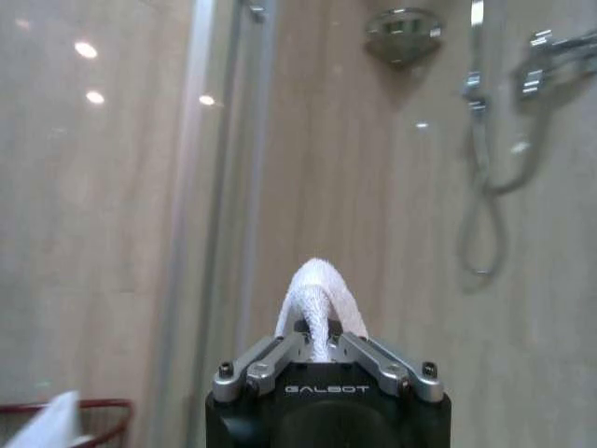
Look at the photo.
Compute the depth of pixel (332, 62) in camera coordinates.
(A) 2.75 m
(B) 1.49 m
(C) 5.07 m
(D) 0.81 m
D
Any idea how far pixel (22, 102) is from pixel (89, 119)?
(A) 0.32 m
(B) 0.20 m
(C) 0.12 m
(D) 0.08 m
C
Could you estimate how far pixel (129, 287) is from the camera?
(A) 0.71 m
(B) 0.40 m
A
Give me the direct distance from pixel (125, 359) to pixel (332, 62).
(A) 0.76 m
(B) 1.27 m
A
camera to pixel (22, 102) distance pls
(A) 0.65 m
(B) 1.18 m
A
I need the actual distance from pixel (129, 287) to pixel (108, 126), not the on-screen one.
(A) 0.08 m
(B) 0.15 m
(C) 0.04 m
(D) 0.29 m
D
